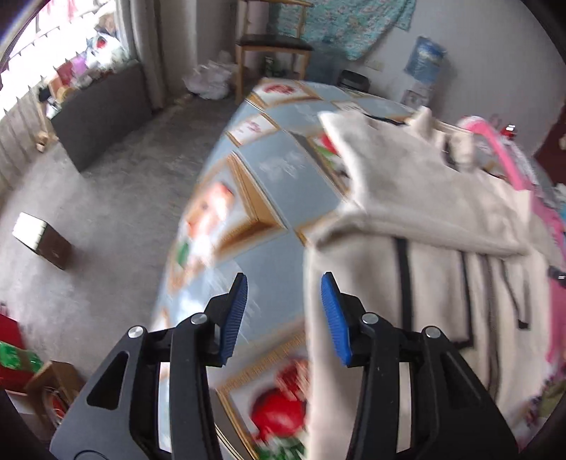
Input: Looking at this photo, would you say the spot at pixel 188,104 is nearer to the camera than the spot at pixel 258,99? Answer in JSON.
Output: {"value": false}
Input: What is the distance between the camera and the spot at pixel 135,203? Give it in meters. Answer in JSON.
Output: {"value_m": 0.733}
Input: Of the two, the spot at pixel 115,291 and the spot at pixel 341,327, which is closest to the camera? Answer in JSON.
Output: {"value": "spot at pixel 341,327"}
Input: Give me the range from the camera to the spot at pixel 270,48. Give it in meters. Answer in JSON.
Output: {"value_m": 0.872}
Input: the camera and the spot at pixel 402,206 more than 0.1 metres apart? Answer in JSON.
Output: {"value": true}
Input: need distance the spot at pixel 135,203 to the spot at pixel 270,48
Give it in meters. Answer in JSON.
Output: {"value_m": 1.017}
